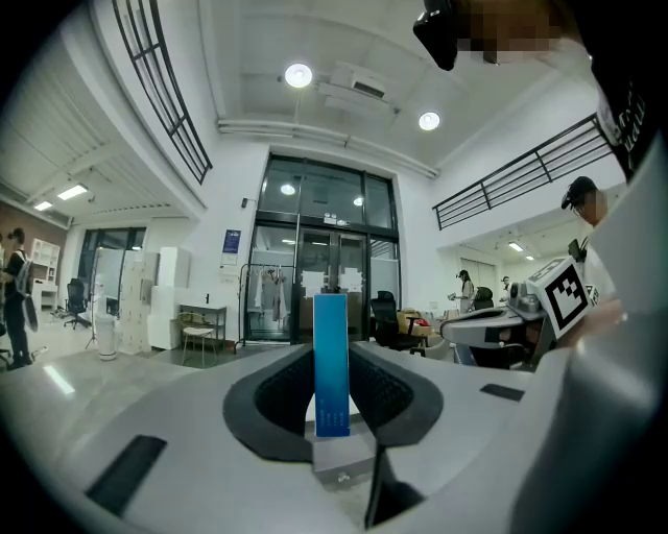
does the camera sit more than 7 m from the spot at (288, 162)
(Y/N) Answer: N
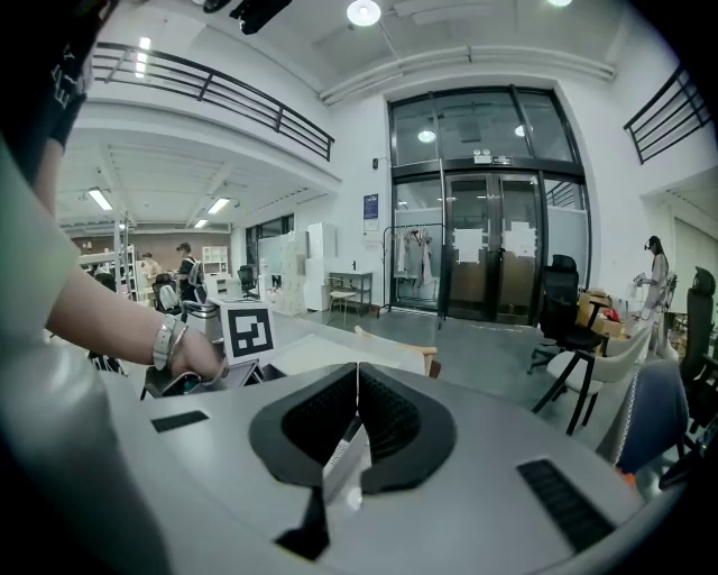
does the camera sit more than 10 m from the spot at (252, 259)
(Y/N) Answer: N
